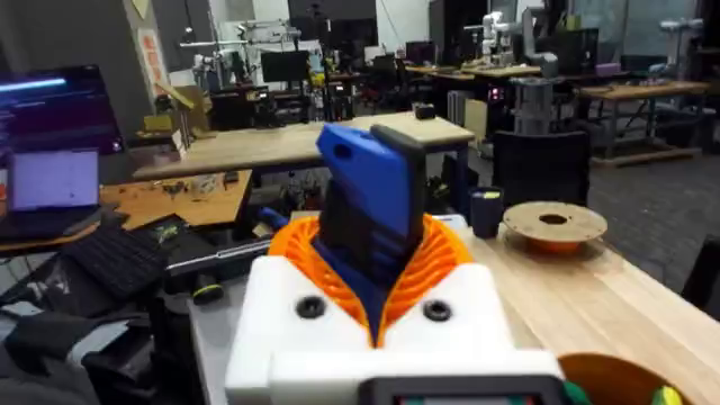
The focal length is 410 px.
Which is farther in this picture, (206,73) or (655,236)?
(206,73)

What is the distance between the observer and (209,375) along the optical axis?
0.264 metres

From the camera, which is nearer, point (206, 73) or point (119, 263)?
point (119, 263)

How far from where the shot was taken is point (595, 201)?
10.402ft

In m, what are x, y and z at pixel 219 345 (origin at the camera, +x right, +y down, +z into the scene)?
(-0.095, 0.098, 0.270)

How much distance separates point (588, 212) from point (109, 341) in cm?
88.6

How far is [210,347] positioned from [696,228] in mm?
3274

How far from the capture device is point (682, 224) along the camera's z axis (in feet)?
8.967

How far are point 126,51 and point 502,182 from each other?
2651 mm

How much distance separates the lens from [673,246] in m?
2.478

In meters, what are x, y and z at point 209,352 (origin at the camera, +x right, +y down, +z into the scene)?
(-0.101, 0.101, 0.267)

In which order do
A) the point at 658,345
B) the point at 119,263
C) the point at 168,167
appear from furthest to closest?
the point at 168,167
the point at 119,263
the point at 658,345

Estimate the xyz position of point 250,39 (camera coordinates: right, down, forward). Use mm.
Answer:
(-1600, -2186, 5740)

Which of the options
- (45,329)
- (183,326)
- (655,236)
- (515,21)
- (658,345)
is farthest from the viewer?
(515,21)

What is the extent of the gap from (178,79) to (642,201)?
4841 mm

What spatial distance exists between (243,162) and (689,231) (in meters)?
2.790

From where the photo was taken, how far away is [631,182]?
138.08 inches

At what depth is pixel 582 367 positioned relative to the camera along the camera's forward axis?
0.450m

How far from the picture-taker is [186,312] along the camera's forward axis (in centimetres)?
28.7

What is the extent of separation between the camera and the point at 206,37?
18.498ft

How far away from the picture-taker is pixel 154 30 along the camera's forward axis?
3348 mm

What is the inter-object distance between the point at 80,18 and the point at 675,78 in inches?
215.89

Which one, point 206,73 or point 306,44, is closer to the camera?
point 206,73
